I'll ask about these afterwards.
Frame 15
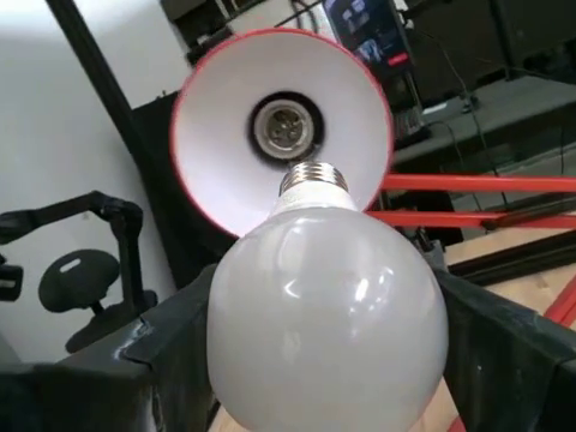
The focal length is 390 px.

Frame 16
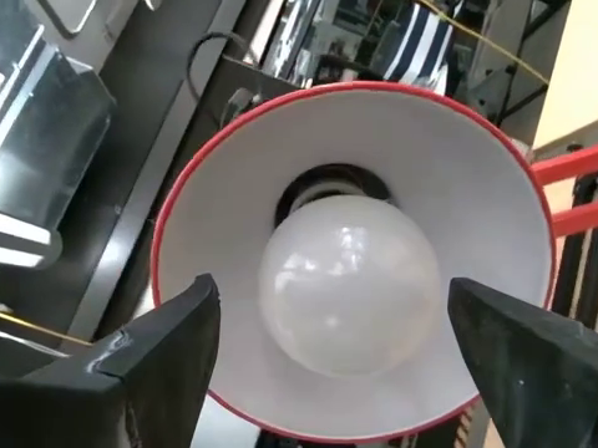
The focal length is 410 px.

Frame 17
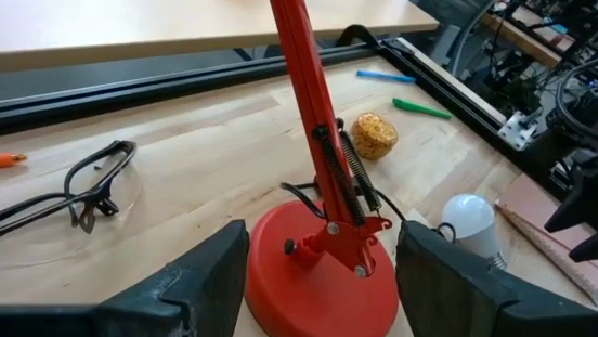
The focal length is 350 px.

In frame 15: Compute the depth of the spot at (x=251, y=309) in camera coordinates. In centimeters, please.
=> 8.0 centimeters.
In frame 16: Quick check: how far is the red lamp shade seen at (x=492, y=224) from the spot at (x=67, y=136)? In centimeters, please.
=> 323.0 centimeters.
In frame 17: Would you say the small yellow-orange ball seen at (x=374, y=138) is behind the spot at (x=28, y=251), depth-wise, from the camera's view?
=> Yes.
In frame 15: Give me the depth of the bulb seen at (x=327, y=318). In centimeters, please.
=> 7.7 centimeters.
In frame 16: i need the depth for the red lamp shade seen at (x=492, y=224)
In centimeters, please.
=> 13.2 centimeters.
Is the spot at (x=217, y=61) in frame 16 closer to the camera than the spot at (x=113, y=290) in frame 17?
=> No.
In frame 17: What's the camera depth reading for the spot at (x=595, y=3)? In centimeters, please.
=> 259.7 centimeters.
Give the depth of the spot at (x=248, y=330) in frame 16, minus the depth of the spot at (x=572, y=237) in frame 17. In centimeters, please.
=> -40.6 centimeters.
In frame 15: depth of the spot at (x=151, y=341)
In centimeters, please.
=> 6.5 centimeters.
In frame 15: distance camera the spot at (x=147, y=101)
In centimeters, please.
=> 362.0 centimeters.
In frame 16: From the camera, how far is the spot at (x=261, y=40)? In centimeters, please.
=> 408.2 centimeters.
